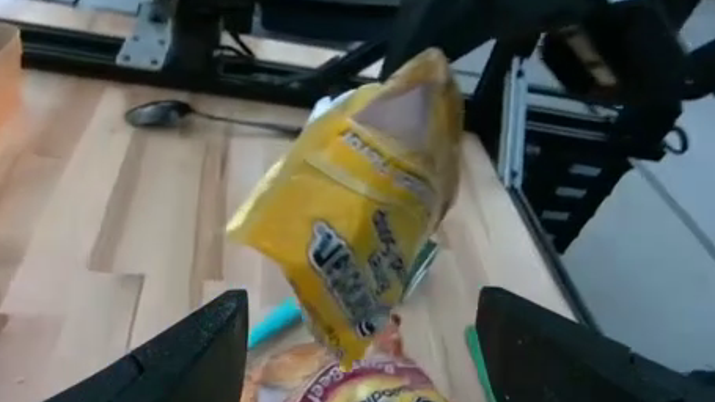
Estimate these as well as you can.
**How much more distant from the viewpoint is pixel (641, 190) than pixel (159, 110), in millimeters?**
1869 mm

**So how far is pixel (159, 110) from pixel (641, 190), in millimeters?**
2385 mm

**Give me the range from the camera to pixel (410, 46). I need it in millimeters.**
203 mm

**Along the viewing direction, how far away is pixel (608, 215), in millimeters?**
2149 mm

